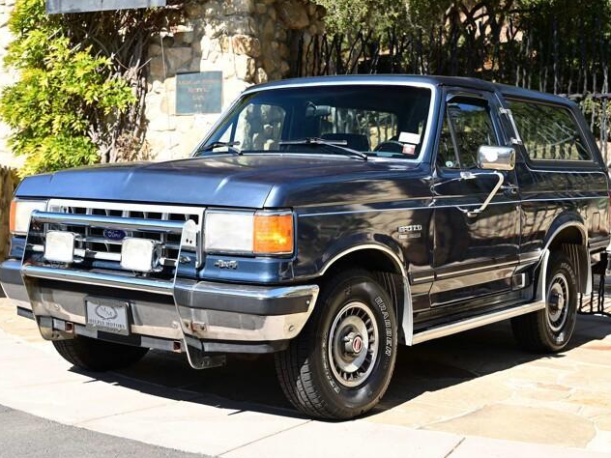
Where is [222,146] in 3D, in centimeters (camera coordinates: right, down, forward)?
(-55, -55, 634)

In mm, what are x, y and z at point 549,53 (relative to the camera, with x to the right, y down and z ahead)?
(2637, -1895, 10314)

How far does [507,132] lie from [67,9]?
250 inches

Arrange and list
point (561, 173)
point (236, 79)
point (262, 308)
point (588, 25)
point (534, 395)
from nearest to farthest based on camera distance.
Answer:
point (262, 308)
point (534, 395)
point (561, 173)
point (236, 79)
point (588, 25)

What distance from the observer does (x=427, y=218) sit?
5555 mm

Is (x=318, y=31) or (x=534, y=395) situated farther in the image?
(x=318, y=31)

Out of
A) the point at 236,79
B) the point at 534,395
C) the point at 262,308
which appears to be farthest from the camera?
the point at 236,79

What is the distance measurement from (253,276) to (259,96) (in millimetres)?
2359

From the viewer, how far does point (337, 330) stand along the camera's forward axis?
501 cm

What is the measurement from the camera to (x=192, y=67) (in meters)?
10.8

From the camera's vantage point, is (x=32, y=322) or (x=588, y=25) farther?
(x=588, y=25)

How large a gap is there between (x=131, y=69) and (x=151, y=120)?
25.3 inches

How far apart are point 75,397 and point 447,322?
2.26 metres

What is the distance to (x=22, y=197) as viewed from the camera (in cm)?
564

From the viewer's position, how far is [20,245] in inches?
220

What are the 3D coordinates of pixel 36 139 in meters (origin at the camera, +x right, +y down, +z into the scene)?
(-3.20, -1.06, 11.34)

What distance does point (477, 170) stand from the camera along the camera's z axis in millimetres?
6133

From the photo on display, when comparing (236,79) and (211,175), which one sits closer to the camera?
(211,175)

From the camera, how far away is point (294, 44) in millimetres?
11573

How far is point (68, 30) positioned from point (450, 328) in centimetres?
741

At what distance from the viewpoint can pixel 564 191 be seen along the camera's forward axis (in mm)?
7082

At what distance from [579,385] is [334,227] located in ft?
7.52

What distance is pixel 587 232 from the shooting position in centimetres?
737
